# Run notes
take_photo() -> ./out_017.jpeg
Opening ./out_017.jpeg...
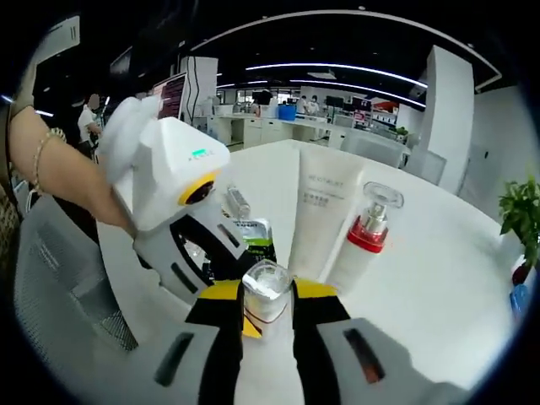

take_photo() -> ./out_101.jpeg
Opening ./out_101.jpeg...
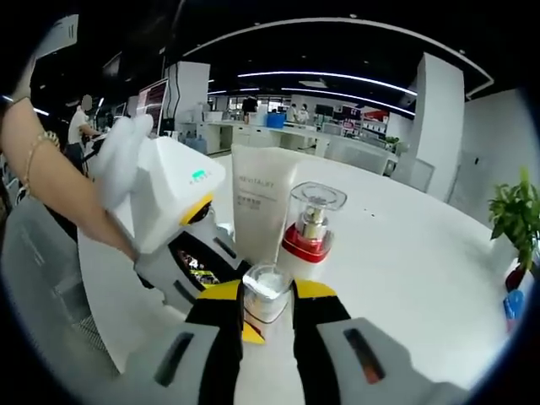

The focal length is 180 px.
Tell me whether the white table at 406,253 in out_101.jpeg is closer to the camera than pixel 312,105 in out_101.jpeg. yes
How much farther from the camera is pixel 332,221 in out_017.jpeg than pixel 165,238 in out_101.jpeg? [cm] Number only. 6.6
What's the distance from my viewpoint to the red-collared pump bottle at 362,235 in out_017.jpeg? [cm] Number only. 13.5
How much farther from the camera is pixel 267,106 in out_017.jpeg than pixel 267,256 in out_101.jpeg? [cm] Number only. 255.5
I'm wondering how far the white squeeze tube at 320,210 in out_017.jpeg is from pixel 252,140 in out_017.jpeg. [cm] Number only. 306.4
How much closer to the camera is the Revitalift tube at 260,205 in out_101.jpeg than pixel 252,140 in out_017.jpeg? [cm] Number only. 285.2
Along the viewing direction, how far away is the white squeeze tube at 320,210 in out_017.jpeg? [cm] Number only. 15.9
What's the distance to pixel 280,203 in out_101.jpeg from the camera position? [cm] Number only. 14.2
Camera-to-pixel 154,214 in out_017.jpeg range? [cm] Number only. 8.4
